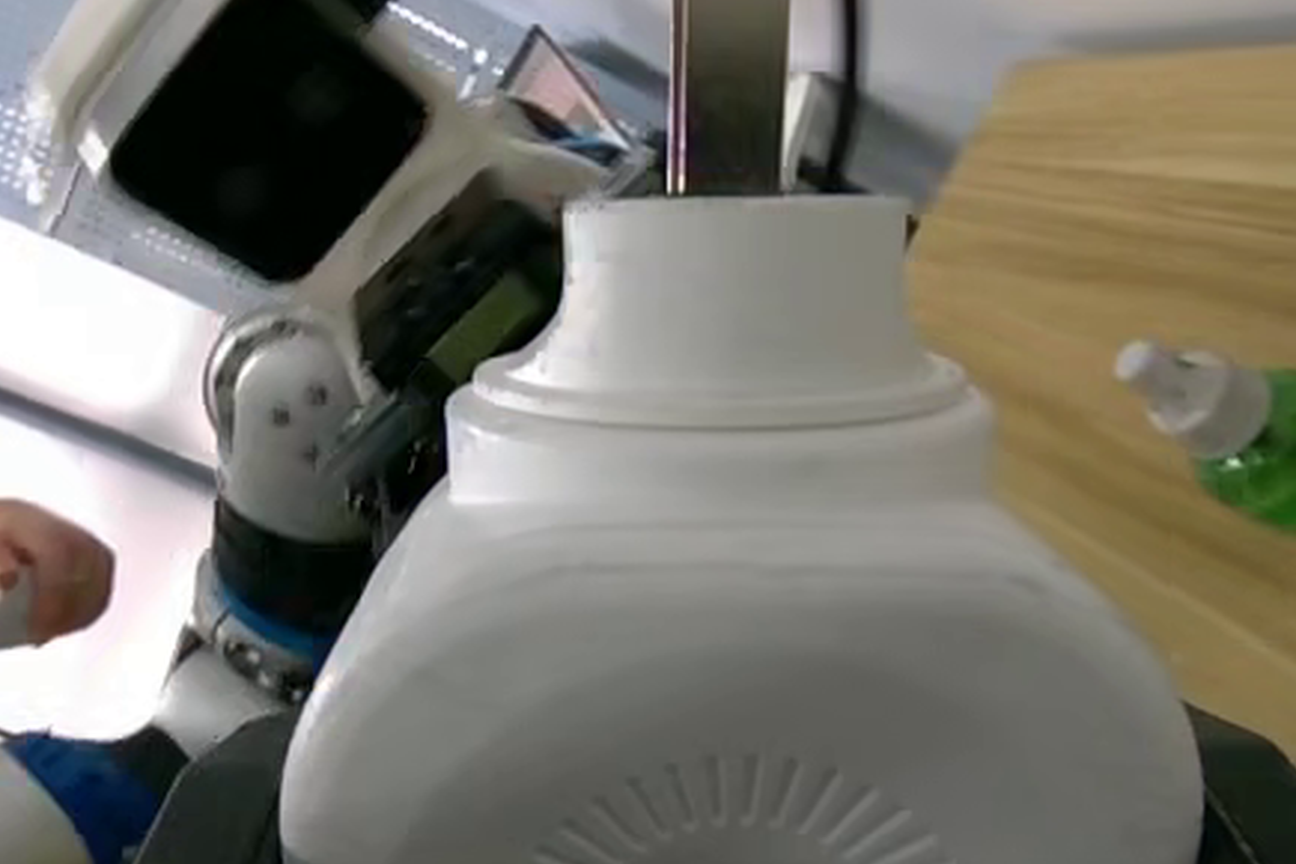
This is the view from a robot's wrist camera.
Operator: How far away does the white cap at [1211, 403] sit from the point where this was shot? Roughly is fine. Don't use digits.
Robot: three hundred twenty-three millimetres
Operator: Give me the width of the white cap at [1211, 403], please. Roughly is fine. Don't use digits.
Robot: twenty-four millimetres
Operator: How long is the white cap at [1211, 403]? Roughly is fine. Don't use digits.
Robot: forty-five millimetres
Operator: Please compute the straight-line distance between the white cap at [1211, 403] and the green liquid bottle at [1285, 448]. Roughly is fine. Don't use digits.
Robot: thirty millimetres
